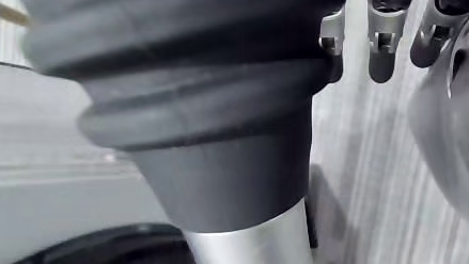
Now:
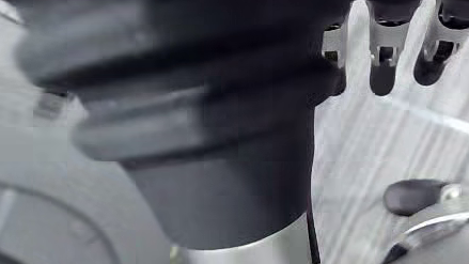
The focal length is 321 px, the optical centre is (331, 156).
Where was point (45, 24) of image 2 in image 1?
on the gripper
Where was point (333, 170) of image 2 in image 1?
[370, 113]
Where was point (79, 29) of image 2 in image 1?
on the gripper
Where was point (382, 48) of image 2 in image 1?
on the gripper
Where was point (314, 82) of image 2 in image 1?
on the gripper
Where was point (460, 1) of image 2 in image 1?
on the gripper
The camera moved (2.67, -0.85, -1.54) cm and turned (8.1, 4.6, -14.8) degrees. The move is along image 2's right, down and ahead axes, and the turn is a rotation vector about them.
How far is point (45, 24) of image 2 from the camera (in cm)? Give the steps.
Match in image 1: it moves with the camera, so can't triangulate
Depth ≈ 4.7 cm
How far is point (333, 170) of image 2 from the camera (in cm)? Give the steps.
Match in image 1: (370, 113)
Lens distortion: small
With the camera's turn undone = (370, 113) rotated by (-8.1, -4.6, 14.8) degrees = (348, 166)
Shift in x = 348 − 333 = 15 px
Pixels from centre = 348 − 331 = 17 px
Depth = (focal length × move right − pixels from centre × move ahead) ÷ shift = (321 × 2.67 − 17 × (-1.54)) ÷ 15 = (857.07 − (-26.18)) ÷ 15 = 883.25 ÷ 15 = 58.9 cm
